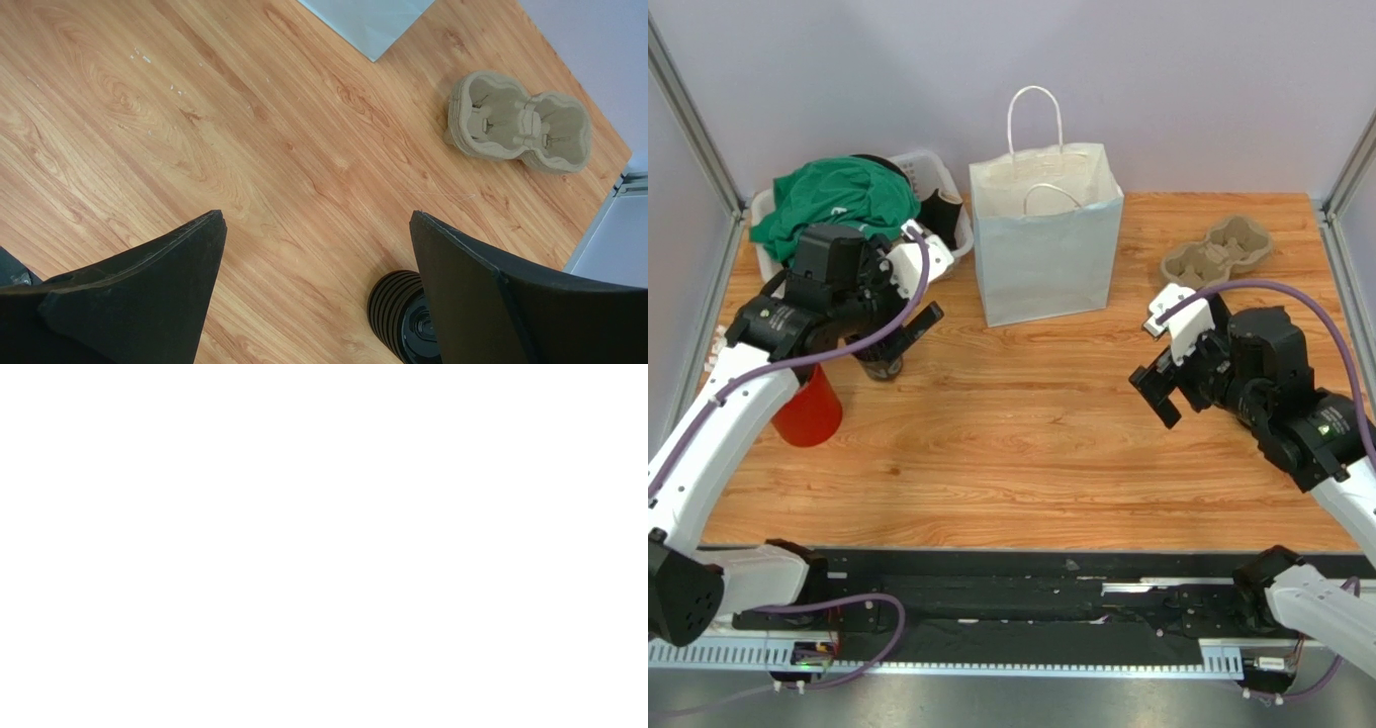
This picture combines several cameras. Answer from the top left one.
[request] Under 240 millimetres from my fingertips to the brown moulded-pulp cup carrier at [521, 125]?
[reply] no
